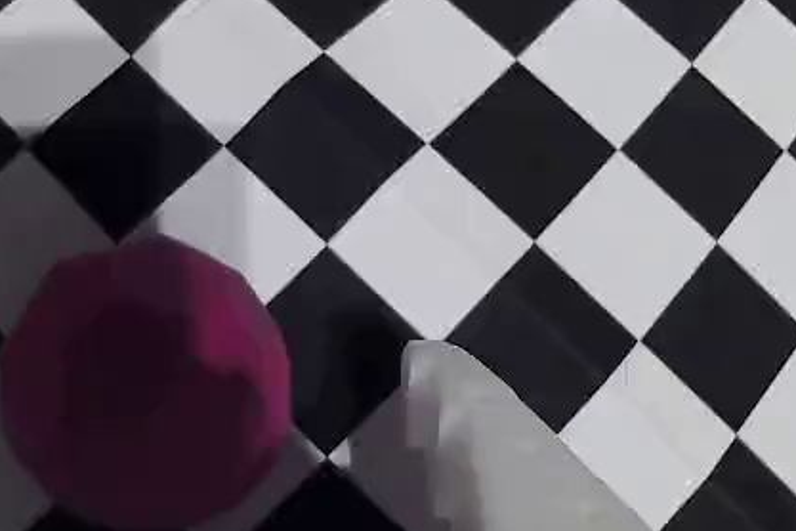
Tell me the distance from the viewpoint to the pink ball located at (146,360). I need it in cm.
The depth is 11 cm.
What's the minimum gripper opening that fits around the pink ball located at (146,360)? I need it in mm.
About 32 mm.
